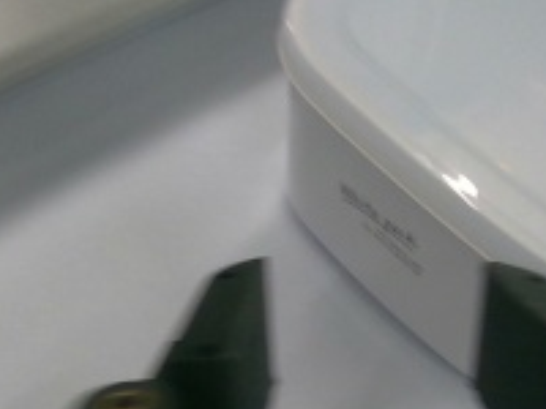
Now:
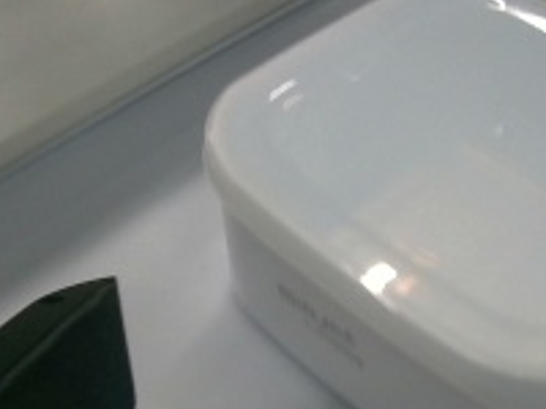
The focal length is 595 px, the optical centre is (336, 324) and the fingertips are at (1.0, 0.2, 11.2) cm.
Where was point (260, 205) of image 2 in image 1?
[339, 93]
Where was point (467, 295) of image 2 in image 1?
out of view
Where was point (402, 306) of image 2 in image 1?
[484, 207]
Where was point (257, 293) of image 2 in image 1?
[315, 196]
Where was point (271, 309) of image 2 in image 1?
[327, 213]
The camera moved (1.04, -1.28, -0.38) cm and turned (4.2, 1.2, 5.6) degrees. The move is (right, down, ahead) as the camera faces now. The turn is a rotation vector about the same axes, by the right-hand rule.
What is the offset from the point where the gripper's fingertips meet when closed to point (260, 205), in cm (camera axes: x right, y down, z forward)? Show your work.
Match in image 1: (339, 93)
Lens distortion: small
Corrected for the turn = (339, 93) rotated by (-4.2, -1.2, -5.6) degrees = (307, 143)
Shift in y = 143 − 205 = -62 px
Pixels from centre = 143 − 324 = -181 px
Depth = (focal length × move down − pixels from centre × move ahead) / shift = (595 × (-1.28) − (-181) × (-0.38)) / (-62) = (-761.6 − 68.78) / (-62) = -830.38 / (-62) = 13.4 cm
Right of the camera = (x − centre x) × depth / focal length = (260 − 336) × 13.4 / 595 = -1.7 cm
Down from the camera = (y − centre y) × depth / focal length = (205 − 324) × 13.4 / 595 = -2.7 cm
From the fingertips = (right, down, depth) − fingertips = (-1.7, -2.7, 13.4) − (1.0, 0.2, 11.2) = (-2.7, -2.9, 2.2) cm
Between the fingers? no
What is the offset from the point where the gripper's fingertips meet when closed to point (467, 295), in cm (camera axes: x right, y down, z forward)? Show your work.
Match in image 1: out of view, so can't triangulate
Depth ≈ 12.4 cm
Right of the camera = (x − centre x) × depth / focal length = (467 − 336) × 12.4 / 595 = 2.7 cm
Down from the camera = (y − centre y) × depth / focal length = (295 − 324) × 12.4 / 595 = -0.6 cm
From the fingertips = (right, down, depth) − fingertips = (2.7, -0.6, 12.4) − (1.0, 0.2, 11.2) = (1.7, -0.8, 1.2) cm
Between the fingers? maybe
